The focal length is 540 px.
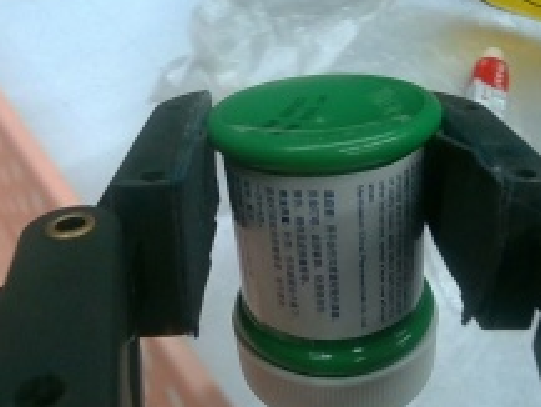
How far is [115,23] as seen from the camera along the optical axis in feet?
1.117

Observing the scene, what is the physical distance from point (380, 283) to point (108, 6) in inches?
12.86

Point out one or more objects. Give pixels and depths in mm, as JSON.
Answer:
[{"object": "small jar", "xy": [327, 210], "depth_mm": 75}]

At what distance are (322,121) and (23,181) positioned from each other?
0.126 m

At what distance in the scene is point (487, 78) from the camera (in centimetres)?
33.4

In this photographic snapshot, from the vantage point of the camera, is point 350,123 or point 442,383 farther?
point 442,383

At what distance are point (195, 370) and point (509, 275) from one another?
0.080 meters

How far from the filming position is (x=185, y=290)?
71mm

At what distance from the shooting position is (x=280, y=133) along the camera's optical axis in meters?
0.075

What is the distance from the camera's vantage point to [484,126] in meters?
0.077

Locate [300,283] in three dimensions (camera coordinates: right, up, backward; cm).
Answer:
(0.5, -1.2, -8.3)

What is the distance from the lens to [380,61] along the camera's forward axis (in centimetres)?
35.2

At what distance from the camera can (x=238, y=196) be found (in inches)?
3.27

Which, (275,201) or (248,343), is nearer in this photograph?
(275,201)

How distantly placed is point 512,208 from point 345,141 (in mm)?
22

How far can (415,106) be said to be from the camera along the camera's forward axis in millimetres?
80

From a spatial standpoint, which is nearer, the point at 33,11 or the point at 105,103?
the point at 105,103

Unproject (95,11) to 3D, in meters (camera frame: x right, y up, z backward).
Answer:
(-0.112, 0.124, -0.346)
